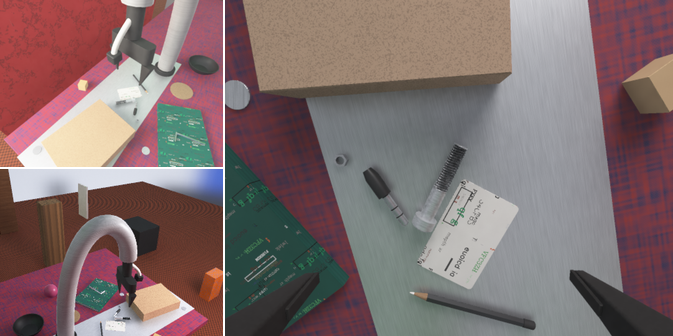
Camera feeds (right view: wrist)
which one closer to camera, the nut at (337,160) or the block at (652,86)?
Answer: the block
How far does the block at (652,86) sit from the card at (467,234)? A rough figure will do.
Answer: 171 millimeters
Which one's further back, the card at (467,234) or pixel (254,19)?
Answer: the card at (467,234)
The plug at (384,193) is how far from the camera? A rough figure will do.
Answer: 210 millimeters
